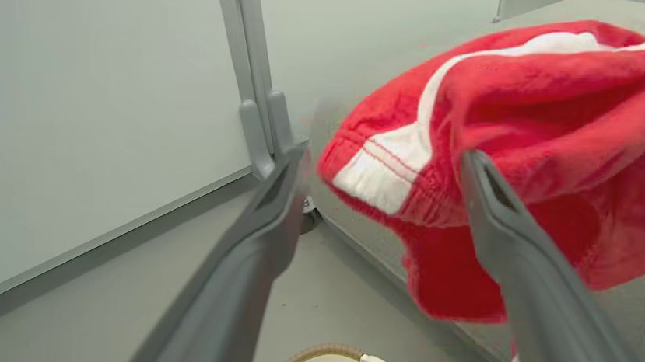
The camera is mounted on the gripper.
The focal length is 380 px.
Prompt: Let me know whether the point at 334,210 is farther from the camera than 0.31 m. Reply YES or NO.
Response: YES

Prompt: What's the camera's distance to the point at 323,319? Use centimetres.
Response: Roughly 66.9 cm

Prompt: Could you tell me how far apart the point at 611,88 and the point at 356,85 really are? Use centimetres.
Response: Roughly 50.0 cm

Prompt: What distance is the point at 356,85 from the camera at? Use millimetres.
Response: Roughly 605 mm

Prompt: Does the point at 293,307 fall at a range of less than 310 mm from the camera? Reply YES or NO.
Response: NO

